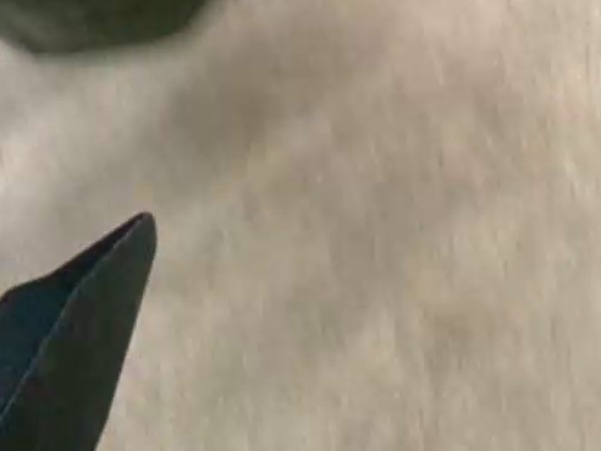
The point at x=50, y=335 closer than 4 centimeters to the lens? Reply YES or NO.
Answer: NO.
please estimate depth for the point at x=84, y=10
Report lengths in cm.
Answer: Maybe 21.8 centimeters.
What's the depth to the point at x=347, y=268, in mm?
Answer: Looks like 422 millimeters.
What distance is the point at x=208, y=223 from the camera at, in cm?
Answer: The point at x=208, y=223 sits about 45.0 centimeters away.
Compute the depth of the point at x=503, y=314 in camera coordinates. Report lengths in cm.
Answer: That's 39.4 centimeters.
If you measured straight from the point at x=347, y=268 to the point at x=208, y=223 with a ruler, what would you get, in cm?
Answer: Roughly 10.6 centimeters in a straight line.
